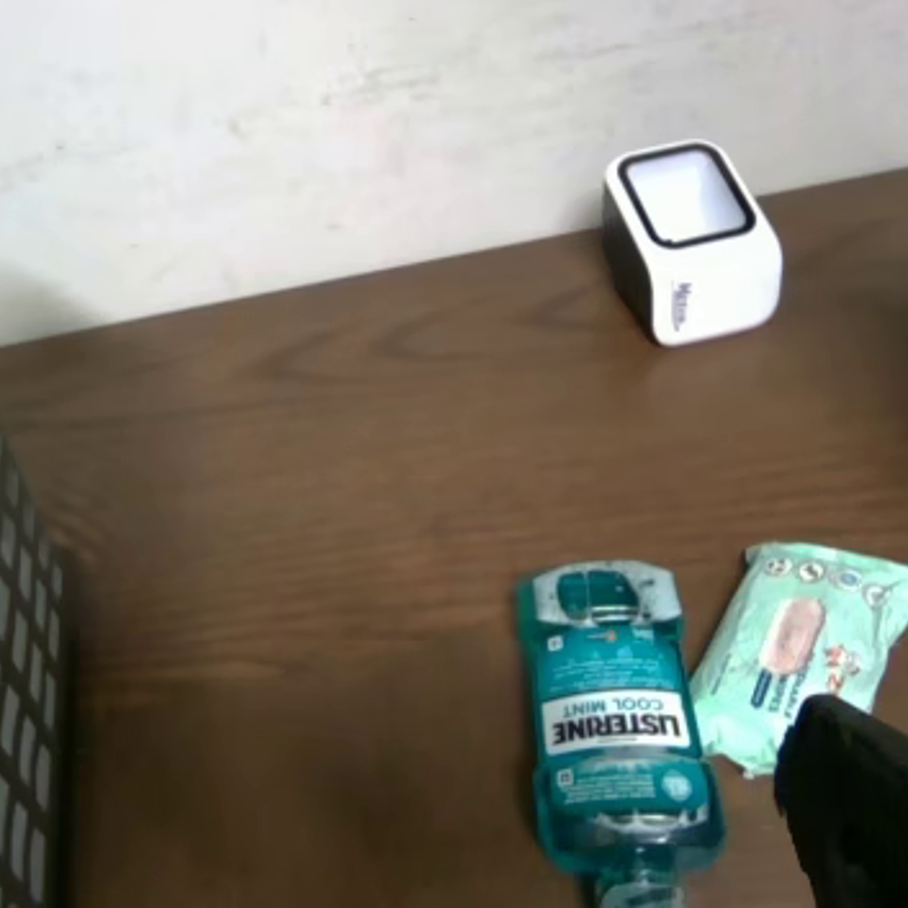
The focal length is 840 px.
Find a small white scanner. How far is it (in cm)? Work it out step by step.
Position in the image: (690, 243)
Edge pixels: (666, 144), (714, 336)
Apparent size = sqrt((714 - 666)^2 + (336 - 144)^2) = 198 px
True size ≈ 13.6 cm
Depth = focal length * true size / apparent size = 840 * 13.6 / 198 = 57.7 cm
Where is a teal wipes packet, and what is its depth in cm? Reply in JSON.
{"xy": [826, 600], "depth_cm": 37.2}
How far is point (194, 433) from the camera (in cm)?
56.5
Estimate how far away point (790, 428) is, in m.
0.492
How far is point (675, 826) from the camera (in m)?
0.311
